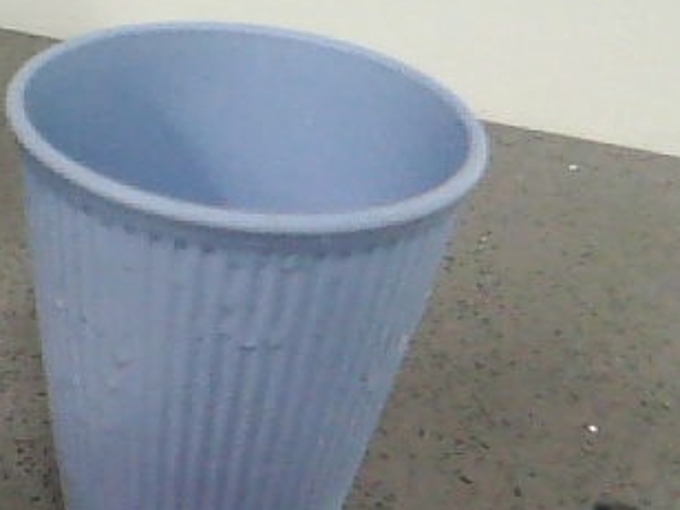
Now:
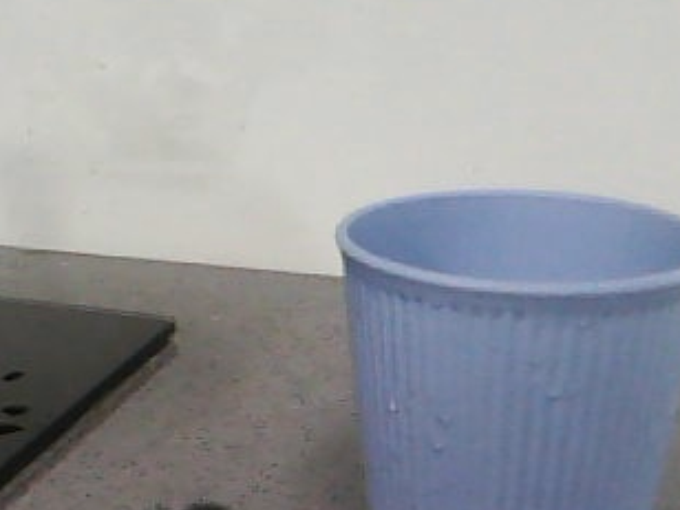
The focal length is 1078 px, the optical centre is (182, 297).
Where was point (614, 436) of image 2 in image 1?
[321, 393]
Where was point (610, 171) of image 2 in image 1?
out of view
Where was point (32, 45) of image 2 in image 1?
out of view
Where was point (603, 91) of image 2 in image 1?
out of view
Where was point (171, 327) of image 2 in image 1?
out of view
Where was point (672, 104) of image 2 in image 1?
out of view
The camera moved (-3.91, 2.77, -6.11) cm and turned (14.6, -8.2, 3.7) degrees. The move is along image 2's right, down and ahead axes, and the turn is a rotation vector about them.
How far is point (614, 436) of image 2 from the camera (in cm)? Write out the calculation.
Match in image 1: (321, 393)
Lens distortion: small
Without the rotation = (321, 393) rotated by (-14.6, 8.2, -3.7) degrees = (512, 675)
Parallax in y = 675 - 436 = 239 px
Pixels from centre = 675 - 297 = 378 px
Depth = (focal length * move down - pixels from centre * move ahead) / parallax = (1078 * 2.77 - 378 * (-6.11)) / 239 = (2986.06 - (-2309.58)) / 239 = 5295.64 / 239 = 22.2 cm
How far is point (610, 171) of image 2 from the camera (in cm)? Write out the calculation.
Match in image 1: out of view, so can't triangulate
Depth ~ 50.4 cm
